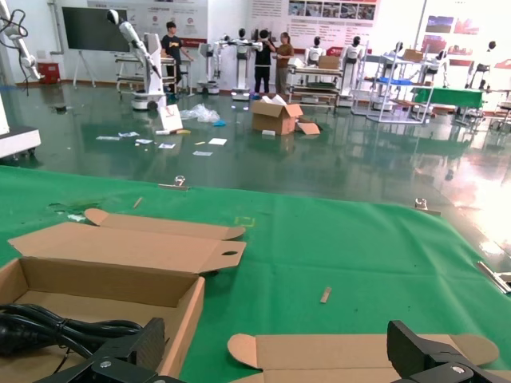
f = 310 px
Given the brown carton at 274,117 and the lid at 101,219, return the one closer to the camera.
The lid.
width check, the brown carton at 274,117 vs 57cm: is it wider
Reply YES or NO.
NO.
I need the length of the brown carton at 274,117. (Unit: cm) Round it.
Approximately 58cm.
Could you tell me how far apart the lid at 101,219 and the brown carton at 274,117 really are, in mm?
Approximately 3746mm.
